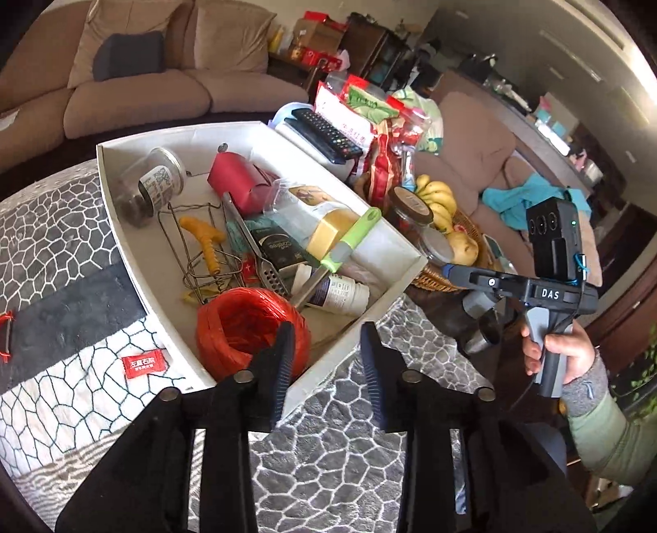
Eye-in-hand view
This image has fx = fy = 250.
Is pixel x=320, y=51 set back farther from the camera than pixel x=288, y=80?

Yes.

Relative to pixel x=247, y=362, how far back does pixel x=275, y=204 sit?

~0.179 m.

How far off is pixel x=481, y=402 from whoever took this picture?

~0.063 m.

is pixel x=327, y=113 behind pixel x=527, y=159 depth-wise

No.

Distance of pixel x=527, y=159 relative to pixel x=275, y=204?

~1.781 m.

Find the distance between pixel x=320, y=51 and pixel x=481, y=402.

~2.237 m.

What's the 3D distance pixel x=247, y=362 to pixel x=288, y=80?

~1.579 m.

